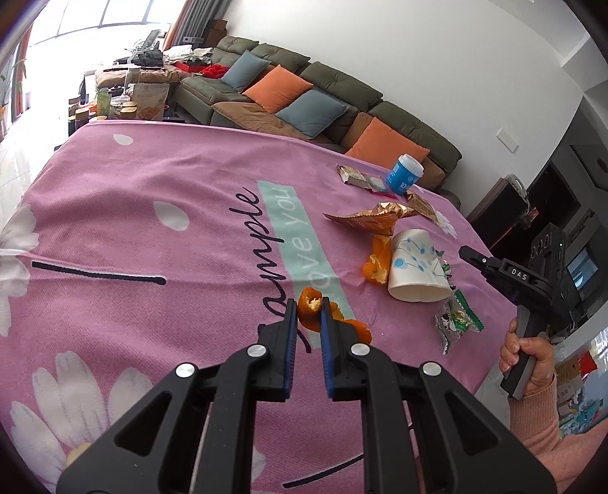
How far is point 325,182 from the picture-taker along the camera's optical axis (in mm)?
306

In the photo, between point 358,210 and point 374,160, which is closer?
point 358,210

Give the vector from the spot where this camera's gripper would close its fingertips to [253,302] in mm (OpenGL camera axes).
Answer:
(-36, -4, -21)

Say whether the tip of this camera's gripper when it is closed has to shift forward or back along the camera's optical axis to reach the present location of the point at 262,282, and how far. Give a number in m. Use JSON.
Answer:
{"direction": "forward", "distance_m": 0.032}

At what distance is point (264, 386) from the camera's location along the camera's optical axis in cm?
6.3

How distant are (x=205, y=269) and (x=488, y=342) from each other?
382 millimetres

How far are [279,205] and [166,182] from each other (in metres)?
0.11

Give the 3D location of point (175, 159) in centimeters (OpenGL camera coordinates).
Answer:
(-13.3, 8.6, -19.8)

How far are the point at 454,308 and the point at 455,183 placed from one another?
1472 millimetres

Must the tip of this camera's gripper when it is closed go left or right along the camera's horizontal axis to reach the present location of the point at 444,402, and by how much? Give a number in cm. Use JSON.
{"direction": "right", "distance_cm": 4.0}

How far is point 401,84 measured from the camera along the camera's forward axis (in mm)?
1239

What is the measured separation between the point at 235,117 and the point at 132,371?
139.4 cm

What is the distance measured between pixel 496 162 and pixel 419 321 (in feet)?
5.13

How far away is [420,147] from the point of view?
43.63 inches

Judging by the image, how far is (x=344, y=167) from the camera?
1.166 ft

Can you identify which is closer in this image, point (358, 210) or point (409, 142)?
point (358, 210)

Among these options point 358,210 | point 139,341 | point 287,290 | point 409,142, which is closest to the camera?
point 139,341

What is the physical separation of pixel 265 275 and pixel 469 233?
57.9cm

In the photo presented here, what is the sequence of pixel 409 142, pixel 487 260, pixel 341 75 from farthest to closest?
1. pixel 341 75
2. pixel 409 142
3. pixel 487 260

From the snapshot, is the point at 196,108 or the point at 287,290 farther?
the point at 196,108

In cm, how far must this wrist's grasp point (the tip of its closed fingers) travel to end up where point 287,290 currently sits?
4.2

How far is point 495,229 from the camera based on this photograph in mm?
1182

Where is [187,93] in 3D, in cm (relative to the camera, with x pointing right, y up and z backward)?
(-93.3, 117.8, -135.4)

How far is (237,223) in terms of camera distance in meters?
0.19

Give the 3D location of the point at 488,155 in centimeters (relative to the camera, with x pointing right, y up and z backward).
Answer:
(119.4, 58.7, -110.8)

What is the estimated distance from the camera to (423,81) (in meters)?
1.14

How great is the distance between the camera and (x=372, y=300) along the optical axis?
20.4cm
